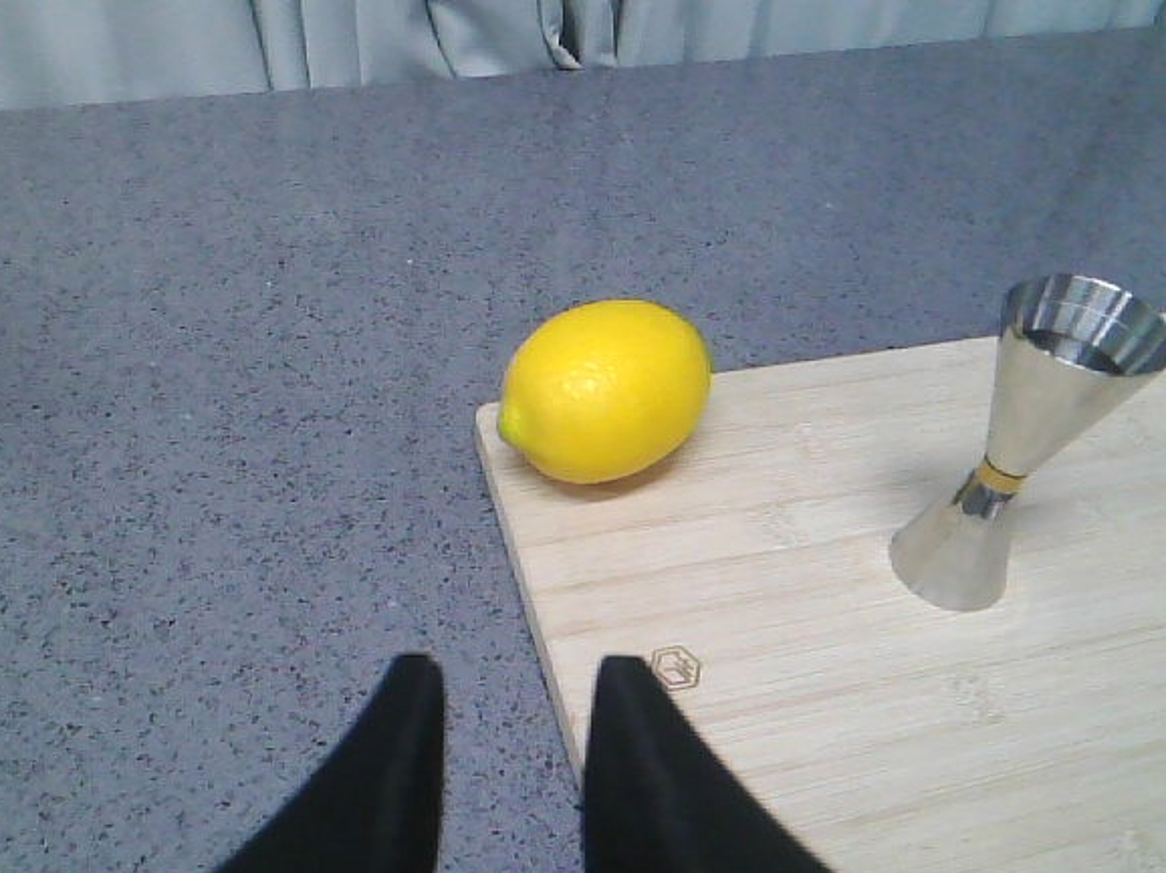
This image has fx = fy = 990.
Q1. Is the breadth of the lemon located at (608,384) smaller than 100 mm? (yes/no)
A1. yes

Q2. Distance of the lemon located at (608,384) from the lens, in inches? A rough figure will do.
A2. 14

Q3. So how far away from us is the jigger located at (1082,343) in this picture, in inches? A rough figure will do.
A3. 12

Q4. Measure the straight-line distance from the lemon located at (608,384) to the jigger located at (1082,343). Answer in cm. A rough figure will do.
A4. 15

